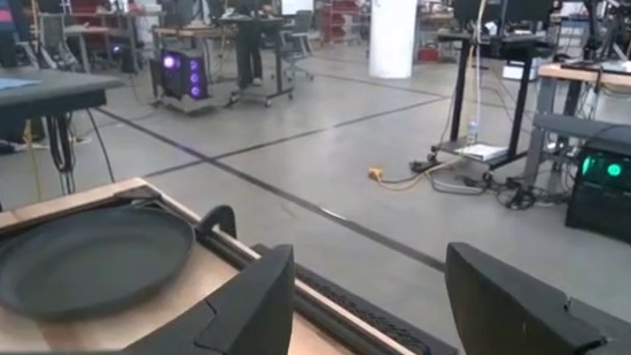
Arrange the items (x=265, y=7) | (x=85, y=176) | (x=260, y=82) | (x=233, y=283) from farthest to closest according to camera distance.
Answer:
(x=260, y=82) > (x=265, y=7) > (x=85, y=176) > (x=233, y=283)

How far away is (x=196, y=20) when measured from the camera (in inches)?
206.73

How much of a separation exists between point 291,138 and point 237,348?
13.402 ft

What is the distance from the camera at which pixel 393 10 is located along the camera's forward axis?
5.57 meters

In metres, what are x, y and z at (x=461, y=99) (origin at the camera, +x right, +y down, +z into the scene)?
(1.190, -0.631, 3.512)

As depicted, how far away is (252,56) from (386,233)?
3546 millimetres

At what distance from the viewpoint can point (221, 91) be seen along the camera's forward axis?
533.8cm

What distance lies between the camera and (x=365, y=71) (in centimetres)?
647.3

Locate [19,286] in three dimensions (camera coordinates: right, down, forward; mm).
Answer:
(-374, 137, 555)

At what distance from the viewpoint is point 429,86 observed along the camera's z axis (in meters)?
5.75

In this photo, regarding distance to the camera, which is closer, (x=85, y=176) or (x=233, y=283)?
(x=233, y=283)

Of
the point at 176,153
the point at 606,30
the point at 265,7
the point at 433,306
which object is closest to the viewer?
the point at 433,306

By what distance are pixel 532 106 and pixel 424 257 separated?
1.96m

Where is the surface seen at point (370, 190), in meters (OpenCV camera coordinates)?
(0.385, 0.095, 3.031)

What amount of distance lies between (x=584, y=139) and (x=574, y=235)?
1.926 ft

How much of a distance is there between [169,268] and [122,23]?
5.75 m

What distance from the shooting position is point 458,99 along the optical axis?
352.1 cm

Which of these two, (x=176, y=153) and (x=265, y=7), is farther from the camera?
(x=265, y=7)

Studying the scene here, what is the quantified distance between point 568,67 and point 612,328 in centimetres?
298.0

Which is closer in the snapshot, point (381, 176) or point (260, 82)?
point (381, 176)

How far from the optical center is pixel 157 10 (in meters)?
5.23

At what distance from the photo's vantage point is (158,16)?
5323 millimetres

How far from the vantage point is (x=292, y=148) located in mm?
3878
